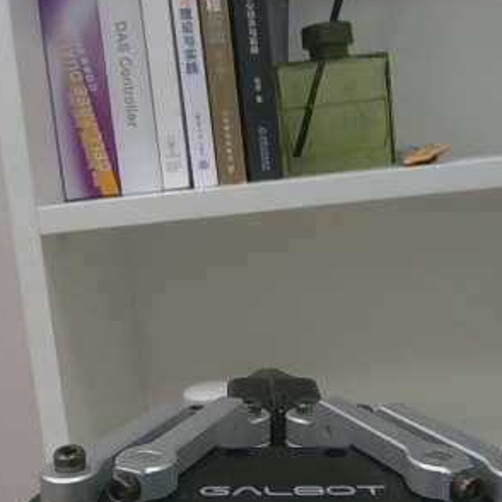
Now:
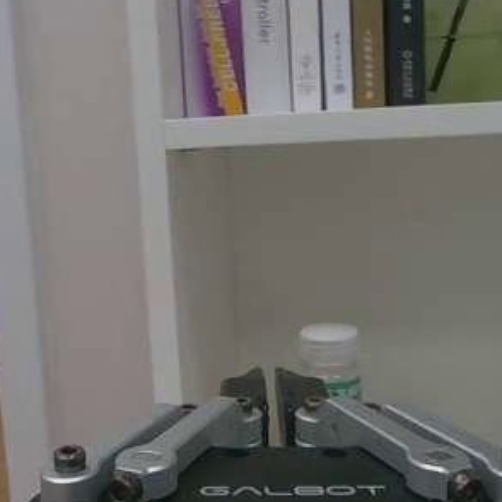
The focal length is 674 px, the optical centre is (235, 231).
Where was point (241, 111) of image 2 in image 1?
[115, 190]
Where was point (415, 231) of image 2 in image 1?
[304, 279]
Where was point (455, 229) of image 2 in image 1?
[340, 275]
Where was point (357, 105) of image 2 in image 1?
[221, 178]
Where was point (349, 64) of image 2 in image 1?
[211, 141]
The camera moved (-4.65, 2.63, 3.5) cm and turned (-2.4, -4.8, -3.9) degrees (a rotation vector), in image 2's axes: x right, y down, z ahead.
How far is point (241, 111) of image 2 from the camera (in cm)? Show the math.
Match in image 1: (115, 190)
Lens distortion: small
With the camera's turn undone = (115, 190) rotated by (2.4, 4.8, 3.9) degrees = (176, 156)
Shift in x = 176 - 241 = -65 px
Pixels from centre = 176 - 235 = -59 px
Depth = (focal length * move right - pixels from centre * move ahead) / shift = (674 * (-4.65) - (-59) * 3.5) / (-65) = (-3134.1 - (-206.5)) / (-65) = -2927.6 / (-65) = 45.0 cm
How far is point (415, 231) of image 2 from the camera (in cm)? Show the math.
Match in image 1: (304, 279)
Lens distortion: small
With the camera's turn undone = (304, 279) rotated by (2.4, 4.8, 3.9) degrees = (359, 258)
Shift in x = 359 - 415 = -56 px
Pixels from centre = 359 - 235 = 124 px
Depth = (focal length * move right - pixels from centre * move ahead) / shift = (674 * (-4.65) - 124 * 3.5) / (-56) = (-3134.1 - 434) / (-56) = -3568.1 / (-56) = 63.7 cm
